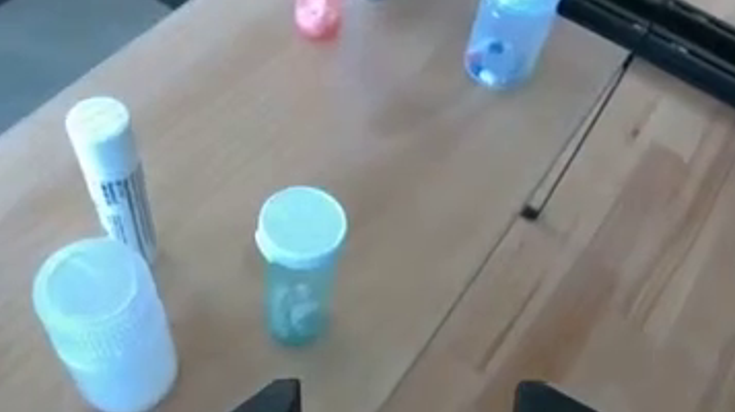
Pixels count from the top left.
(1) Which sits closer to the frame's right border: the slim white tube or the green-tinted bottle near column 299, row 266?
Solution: The green-tinted bottle.
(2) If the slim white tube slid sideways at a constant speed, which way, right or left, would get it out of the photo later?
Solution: Right.
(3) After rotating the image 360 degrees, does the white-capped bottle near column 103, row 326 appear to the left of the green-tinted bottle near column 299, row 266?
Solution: Yes.
